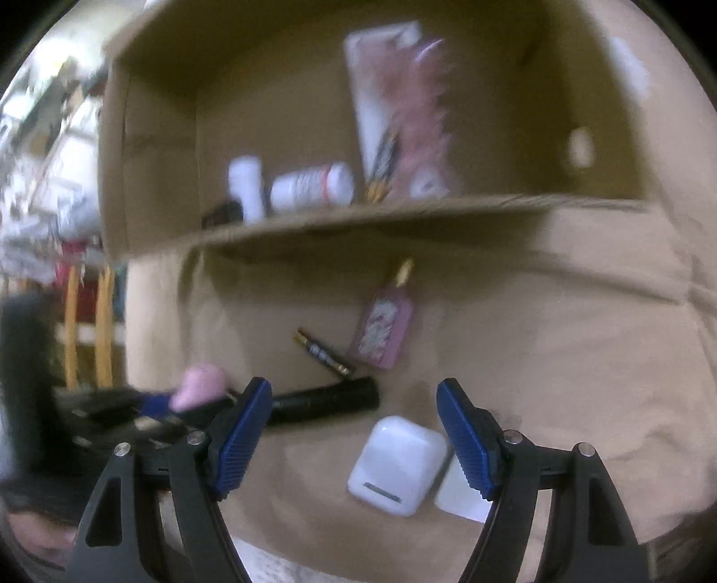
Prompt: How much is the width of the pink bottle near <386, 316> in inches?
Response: About 0.9 inches

